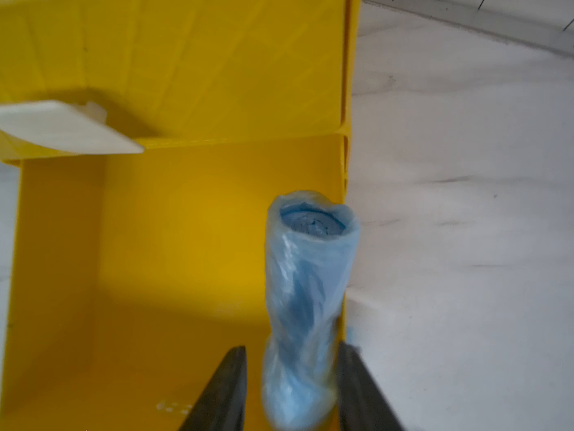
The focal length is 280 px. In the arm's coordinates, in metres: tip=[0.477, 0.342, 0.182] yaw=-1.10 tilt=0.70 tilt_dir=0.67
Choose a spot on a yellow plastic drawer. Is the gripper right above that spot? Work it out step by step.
Yellow plastic drawer: pixel (163, 256)
Spot straight below the gripper: (321, 306)
Gap right in the picture ≈ -0.110 m
Gap up in the picture ≈ 0.038 m
Picture right, in the arm's axes = (cos(yaw), sin(yaw)) = (cos(-1.10), sin(-1.10)) = (0.454, -0.891)
Picture up, in the arm's axes = (-sin(yaw), cos(yaw)) = (0.891, 0.454)
Move = gap right * picture right + gap up * picture up = -0.110 * (0.454, -0.891) + 0.038 * (0.891, 0.454) = (-0.016, 0.115) m
Target = tip + move = (0.477, 0.342) + (-0.016, 0.115) = (0.461, 0.457) m
Distance to move = sqrt((-0.016)^2 + 0.115^2) = 0.116 m
Lined up (within 0.02 m)? 0.116 >= 0.02, so no
